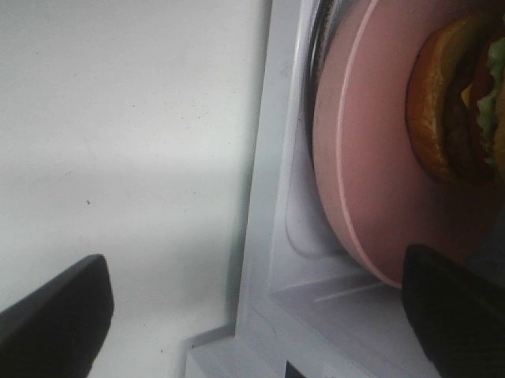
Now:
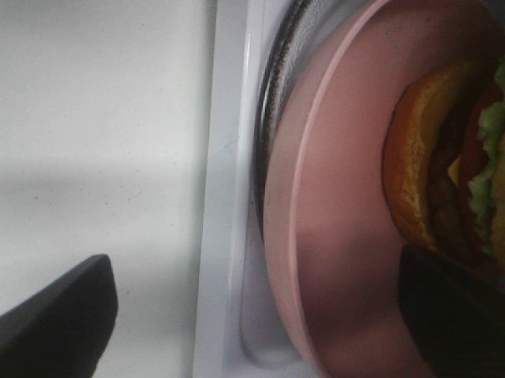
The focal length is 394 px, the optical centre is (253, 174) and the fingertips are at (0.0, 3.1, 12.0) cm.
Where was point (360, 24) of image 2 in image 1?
out of view
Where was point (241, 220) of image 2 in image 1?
[292, 130]
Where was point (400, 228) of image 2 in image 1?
[419, 157]
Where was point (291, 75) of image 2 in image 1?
[338, 14]
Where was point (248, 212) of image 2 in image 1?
[297, 126]
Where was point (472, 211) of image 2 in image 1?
[479, 126]
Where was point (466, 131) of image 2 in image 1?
[477, 62]
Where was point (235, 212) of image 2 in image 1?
[287, 123]
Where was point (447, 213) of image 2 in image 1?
[458, 132]
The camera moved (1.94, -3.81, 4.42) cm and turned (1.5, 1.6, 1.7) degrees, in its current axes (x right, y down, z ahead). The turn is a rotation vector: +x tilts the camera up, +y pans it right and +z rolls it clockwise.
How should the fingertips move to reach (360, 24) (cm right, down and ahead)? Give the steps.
Match in image 1: out of view, so can't triangulate
Depth by eye ~ 13.9 cm
Right of the camera = (x - centre x) * depth / focal length = (360 - 253) * 13.9 / 394 = 3.8 cm
Down from the camera = (y - centre y) * depth / focal length = (24 - 174) * 13.9 / 394 = -5.3 cm
Offset = (right, down, depth) - fingertips = (3.8, -5.3, 13.9) - (0.0, 3.1, 12.0) = (3.8, -8.4, 1.9) cm
If I closed now, would that point be between the fingertips? no
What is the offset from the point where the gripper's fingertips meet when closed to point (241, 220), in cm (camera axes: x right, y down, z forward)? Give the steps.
Match in image 1: (292, 130)
Lens distortion: small
Without the rotation = (292, 130) rotated by (-1.5, -1.6, -1.7) degrees = (280, 140)
Shift in y = 140 - 220 = -80 px
Pixels from centre = 140 - 174 = -34 px
Depth = (focal length * move down - pixels from centre * move ahead) / shift = (394 * (-3.81) - (-34) * 4.42) / (-80) = (-1501.14 - (-150.28)) / (-80) = -1350.86 / (-80) = 16.9 cm
Right of the camera = (x - centre x) * depth / focal length = (241 - 253) * 16.9 / 394 = -0.5 cm
Down from the camera = (y - centre y) * depth / focal length = (220 - 174) * 16.9 / 394 = 2.0 cm
Offset = (right, down, depth) - fingertips = (-0.5, 2.0, 16.9) - (0.0, 3.1, 12.0) = (-0.5, -1.1, 4.9) cm
If I closed now, would that point be between the fingertips? no
